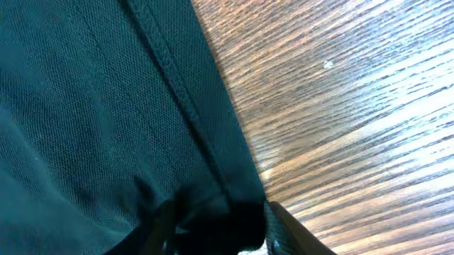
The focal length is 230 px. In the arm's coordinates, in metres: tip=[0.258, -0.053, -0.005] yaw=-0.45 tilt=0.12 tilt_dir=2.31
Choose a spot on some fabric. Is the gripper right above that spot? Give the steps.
Fabric: pixel (118, 117)
Going straight down, the gripper lands at: (225, 204)
Offset right in the image ~ -0.042 m
Offset up in the image ~ 0.038 m
Image right, in the arm's axes = (cos(yaw), sin(yaw)) = (cos(-0.45), sin(-0.45)) = (0.900, -0.435)
Image up, in the arm's axes = (-sin(yaw), cos(yaw)) = (0.435, 0.900)
Move = offset right * image right + offset up * image up = -0.042 * (0.900, -0.435) + 0.038 * (0.435, 0.900) = (-0.021, 0.052) m
Target = tip + move = (0.258, -0.053) + (-0.021, 0.052) = (0.237, -0.001) m
Length of the move = sqrt((-0.021)**2 + 0.052**2) = 0.056 m
Lined up (within 0.02 m)? 0.056 >= 0.02, so no
